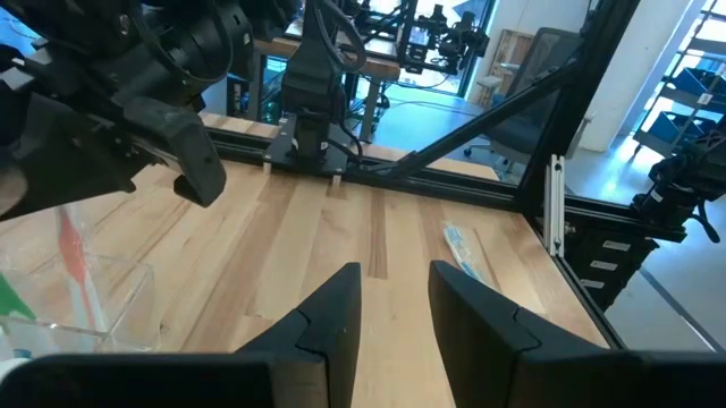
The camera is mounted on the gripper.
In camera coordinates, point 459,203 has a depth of 590 millimetres.
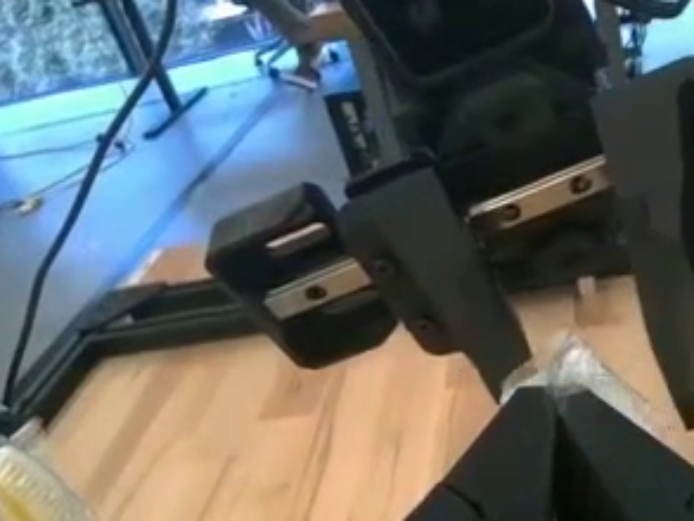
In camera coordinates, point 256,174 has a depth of 3524 millimetres.
